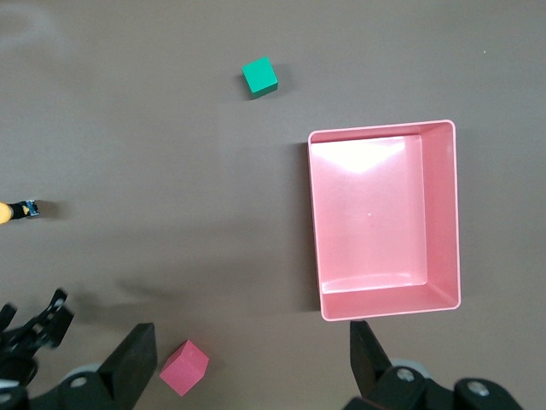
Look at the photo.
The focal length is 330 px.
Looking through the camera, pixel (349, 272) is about 26 inches away.
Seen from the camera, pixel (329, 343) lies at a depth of 26 inches.
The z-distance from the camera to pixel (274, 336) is 26 inches.
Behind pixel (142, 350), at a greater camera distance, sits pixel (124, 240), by 20 inches.
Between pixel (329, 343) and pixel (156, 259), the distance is 15 inches.
